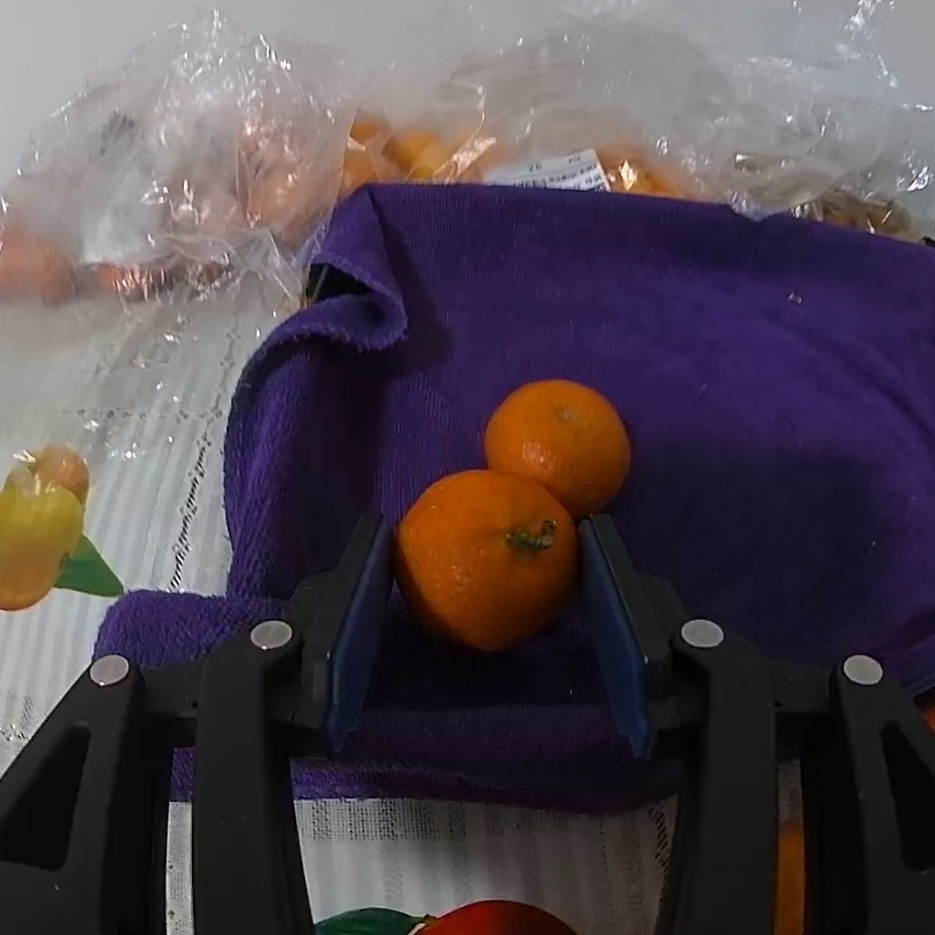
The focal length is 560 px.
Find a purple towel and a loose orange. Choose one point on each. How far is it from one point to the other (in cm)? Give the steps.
Purple towel: pixel (766, 376), depth ~ 20.1 cm
Loose orange: pixel (558, 448), depth ~ 14.0 cm
Gap in the image plane ~ 9.5 cm
Depth gap = 20.1 - 14.0 = 6.1 cm
Straight-line distance = sqrt(gap in the image plane**2 + depth gap**2) = sqrt(9.5**2 + 6.1**2) = 11.3 cm
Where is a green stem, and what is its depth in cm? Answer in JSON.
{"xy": [533, 538], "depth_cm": 10.8}
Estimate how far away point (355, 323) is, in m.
0.165
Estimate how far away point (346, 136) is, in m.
0.214
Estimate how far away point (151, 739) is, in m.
0.058
